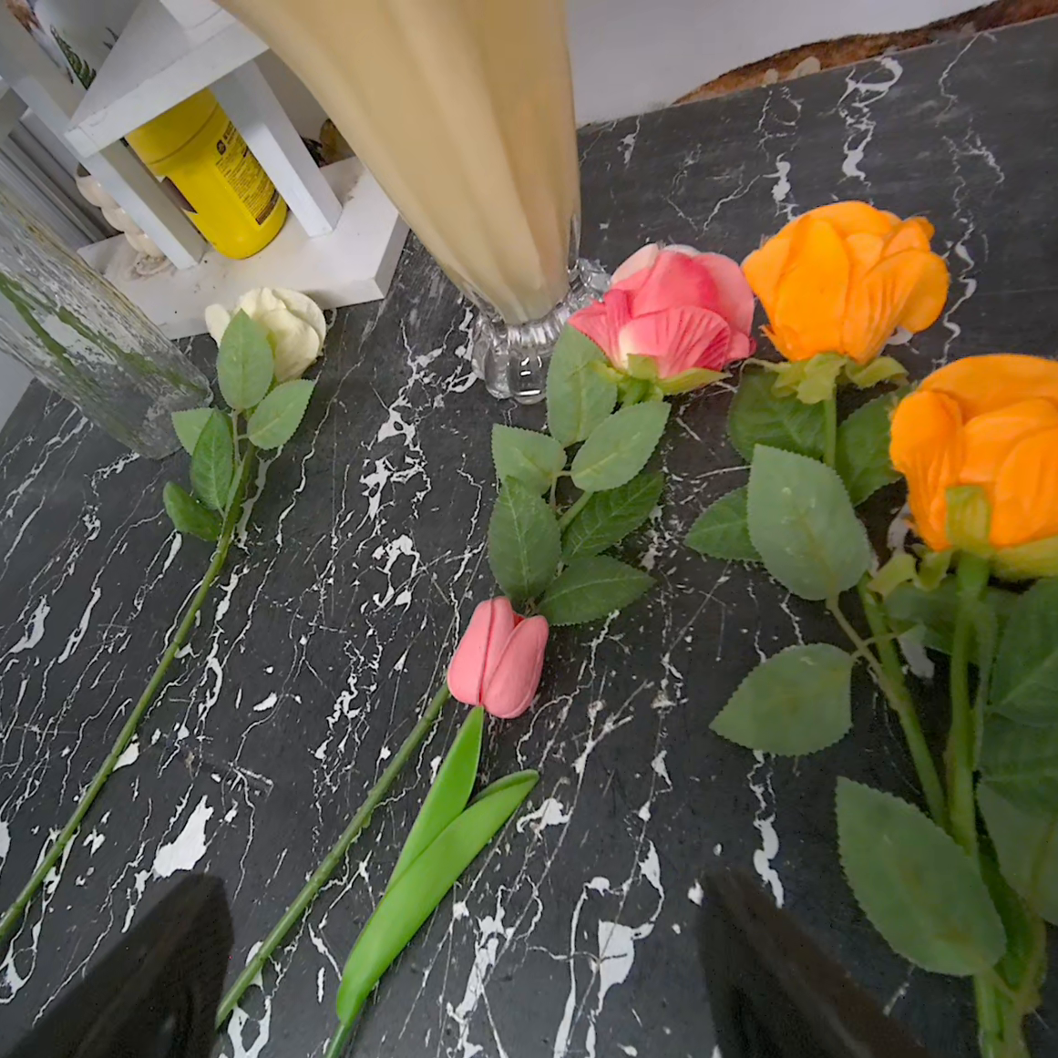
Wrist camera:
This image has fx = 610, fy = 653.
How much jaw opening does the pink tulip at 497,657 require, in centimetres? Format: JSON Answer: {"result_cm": 3.5}
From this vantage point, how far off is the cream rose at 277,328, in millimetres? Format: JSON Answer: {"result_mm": 415}
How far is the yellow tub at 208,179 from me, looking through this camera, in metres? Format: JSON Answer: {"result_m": 0.464}
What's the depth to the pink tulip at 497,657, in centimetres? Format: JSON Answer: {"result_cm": 24.7}
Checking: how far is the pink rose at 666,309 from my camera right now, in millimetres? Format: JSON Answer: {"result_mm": 271}
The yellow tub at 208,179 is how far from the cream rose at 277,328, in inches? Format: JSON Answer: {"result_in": 5.8}
